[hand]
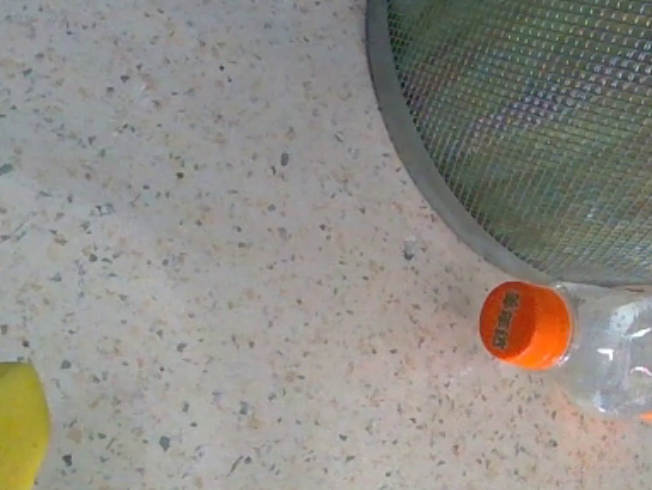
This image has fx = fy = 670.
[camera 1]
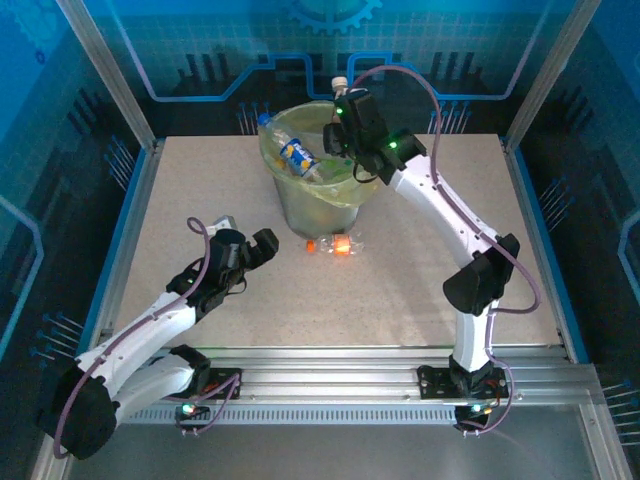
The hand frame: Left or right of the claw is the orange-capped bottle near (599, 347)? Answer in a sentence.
Compared with the jaws, the orange-capped bottle near (599, 347) is off to the right.

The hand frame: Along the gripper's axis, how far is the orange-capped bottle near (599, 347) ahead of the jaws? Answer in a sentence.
The approach depth from the fingertips to the orange-capped bottle near (599, 347) is about 5.1 inches.

